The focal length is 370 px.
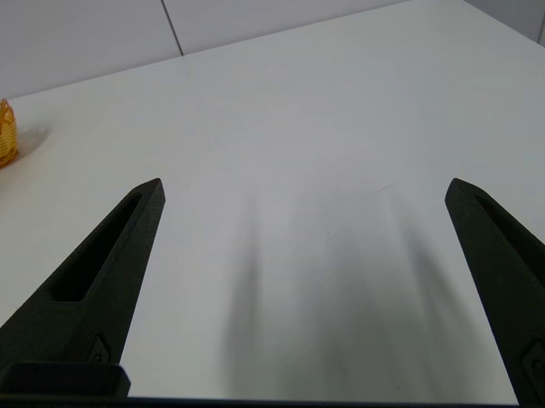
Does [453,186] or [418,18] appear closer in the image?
[453,186]

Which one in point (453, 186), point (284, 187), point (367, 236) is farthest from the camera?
point (284, 187)

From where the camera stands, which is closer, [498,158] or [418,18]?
[498,158]

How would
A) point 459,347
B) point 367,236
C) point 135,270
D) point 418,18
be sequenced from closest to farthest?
point 135,270
point 459,347
point 367,236
point 418,18

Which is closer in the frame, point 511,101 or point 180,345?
point 180,345

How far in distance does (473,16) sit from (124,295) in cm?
54.4

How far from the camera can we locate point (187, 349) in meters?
0.200

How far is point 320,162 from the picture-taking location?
0.306m

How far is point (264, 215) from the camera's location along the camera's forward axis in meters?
0.272

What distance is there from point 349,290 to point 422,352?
0.049 metres

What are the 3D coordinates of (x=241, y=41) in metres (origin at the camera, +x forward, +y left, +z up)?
(0.554, 0.047, 0.246)

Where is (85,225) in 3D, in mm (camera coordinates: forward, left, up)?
(302, 155, -18)

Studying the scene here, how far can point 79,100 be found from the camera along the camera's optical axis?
51.4 cm

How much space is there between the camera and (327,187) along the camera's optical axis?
0.282m

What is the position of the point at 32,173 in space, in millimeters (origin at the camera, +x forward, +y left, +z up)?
(384, 254, 32)

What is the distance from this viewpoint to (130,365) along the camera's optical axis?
19.9 cm

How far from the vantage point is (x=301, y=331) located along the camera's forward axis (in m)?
0.199

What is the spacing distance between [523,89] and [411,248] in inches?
8.59

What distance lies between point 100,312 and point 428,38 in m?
0.484

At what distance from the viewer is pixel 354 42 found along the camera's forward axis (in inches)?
18.76

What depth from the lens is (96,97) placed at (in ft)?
1.679

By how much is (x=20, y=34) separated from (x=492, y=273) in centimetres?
63.6

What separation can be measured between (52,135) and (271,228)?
34.3 cm
